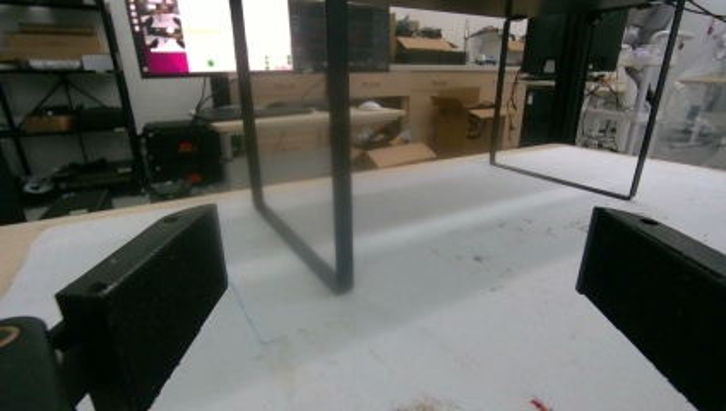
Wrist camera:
What's the z-distance of the spot at pixel (269,233) from the camera (m)?
=> 0.33 m
If I'm looking through this camera, how far away is the spot at pixel (29,28) (m)?
=> 2.14 m
Is the spot at pixel (466,129) further back in the scene than the spot at pixel (569,238)? Reply YES or NO.
=> YES
What's the z-distance of the spot at pixel (74,124) from the camera (m)?
=> 2.32 m
In this photo, does the spot at pixel (71,154) lie less than 2 m from the point the shot was taken from? Reply YES or NO.
=> NO
Looking at this photo, what's the depth of the spot at pixel (399,101) (m)?
=> 2.86 m
Between the spot at pixel (269,233) and the spot at pixel (74,124), what's the distance (m)?
=> 2.70 m
Work out how far the spot at pixel (399,101) is from the spot at pixel (71,154). Measure in m.
=> 2.30 m
